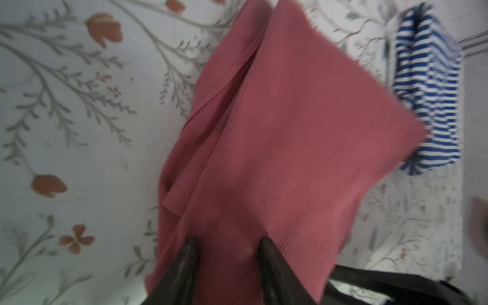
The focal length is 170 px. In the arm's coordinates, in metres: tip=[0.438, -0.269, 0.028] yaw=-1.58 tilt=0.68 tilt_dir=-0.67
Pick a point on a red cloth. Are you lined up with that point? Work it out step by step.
Red cloth: at (295, 131)
Where the gripper would land, going straight down: (230, 249)
Gap right in the image ≈ 0.044 m
Gap up in the image ≈ 0.063 m
Image right, in the arm's axes = (cos(yaw), sin(yaw)) = (cos(-1.58), sin(-1.58)) = (-0.009, -1.000)
Image up, in the arm's axes = (-sin(yaw), cos(yaw)) = (1.000, -0.009)
Move = gap right × image right + gap up × image up = 0.044 × (-0.009, -1.000) + 0.063 × (1.000, -0.009) = (0.063, -0.045) m
Goal = tip + move = (0.438, -0.269) + (0.063, -0.045) = (0.501, -0.314) m
Distance to move = √(0.063² + (-0.045)²) = 0.077 m
Lined up (within 0.02 m)? 0.077 ≥ 0.02, so no
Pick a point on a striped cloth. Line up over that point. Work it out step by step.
Striped cloth: at (429, 54)
Where the gripper would land, going straight down: (230, 249)
Gap right in the image ≈ 0.245 m
Gap up in the image ≈ 0.157 m
Image right, in the arm's axes = (cos(yaw), sin(yaw)) = (cos(-1.58), sin(-1.58)) = (-0.009, -1.000)
Image up, in the arm's axes = (-sin(yaw), cos(yaw)) = (1.000, -0.009)
Move = gap right × image right + gap up × image up = 0.245 × (-0.009, -1.000) + 0.157 × (1.000, -0.009) = (0.155, -0.246) m
Goal = tip + move = (0.438, -0.269) + (0.155, -0.246) = (0.593, -0.515) m
Distance to move = √(0.155² + (-0.246)²) = 0.291 m
Lined up before the move (within 0.02 m)? 0.291 ≥ 0.02, so no
